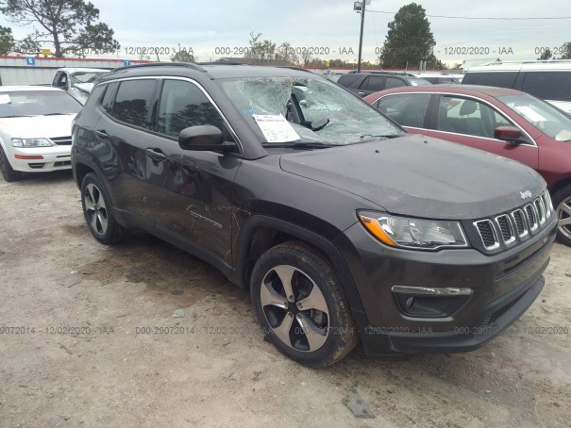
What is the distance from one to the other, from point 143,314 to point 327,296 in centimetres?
165

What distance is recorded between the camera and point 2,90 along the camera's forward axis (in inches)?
325

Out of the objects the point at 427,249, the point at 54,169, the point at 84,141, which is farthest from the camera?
the point at 54,169

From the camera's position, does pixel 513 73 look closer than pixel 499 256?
No

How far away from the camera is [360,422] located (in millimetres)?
2287

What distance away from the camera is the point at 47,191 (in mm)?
6850

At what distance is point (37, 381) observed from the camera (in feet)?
8.58

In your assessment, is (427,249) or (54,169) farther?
(54,169)

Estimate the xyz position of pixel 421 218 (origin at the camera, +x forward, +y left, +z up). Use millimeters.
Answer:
(2173, -675, -21)

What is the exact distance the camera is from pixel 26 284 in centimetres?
383

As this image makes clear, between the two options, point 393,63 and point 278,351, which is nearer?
point 278,351

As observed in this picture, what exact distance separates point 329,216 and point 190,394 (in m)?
1.29

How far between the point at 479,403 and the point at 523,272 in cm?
76

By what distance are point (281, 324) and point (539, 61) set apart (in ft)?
25.7

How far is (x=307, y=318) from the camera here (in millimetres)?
2617

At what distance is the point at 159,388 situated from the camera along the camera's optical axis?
254 cm

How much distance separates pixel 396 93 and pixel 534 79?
336 centimetres

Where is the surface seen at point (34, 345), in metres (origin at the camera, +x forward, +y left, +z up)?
(2.96, 1.69, -0.89)

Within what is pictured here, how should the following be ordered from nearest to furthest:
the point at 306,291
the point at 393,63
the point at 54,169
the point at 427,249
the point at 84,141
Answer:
the point at 427,249
the point at 306,291
the point at 84,141
the point at 54,169
the point at 393,63

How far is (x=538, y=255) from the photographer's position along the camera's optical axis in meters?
2.55

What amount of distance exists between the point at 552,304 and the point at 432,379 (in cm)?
152

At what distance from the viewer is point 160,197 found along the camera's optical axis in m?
3.47

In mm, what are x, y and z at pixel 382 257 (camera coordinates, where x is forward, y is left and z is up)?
(2148, -477, -216)
